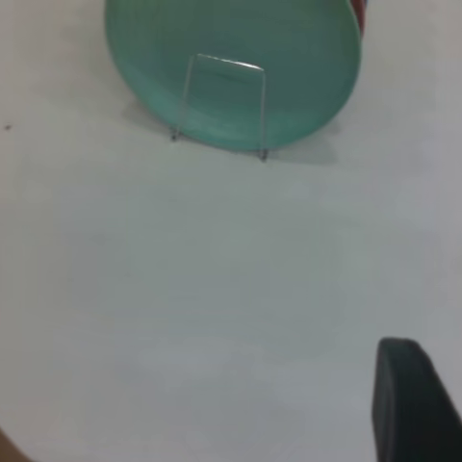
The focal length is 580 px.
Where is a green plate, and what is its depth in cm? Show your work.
Position in the image: (305, 43)
Edge pixels: (122, 75), (356, 75)
Span in pixels = 356 - 122 = 234 px
Physical span ≈ 20.6 cm
Depth = focal length × physical span / span in pixels = 580 × 20.6 / 234 = 51.1 cm
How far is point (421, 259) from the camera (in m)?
0.499
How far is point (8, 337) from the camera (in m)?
0.435
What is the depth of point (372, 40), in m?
0.632
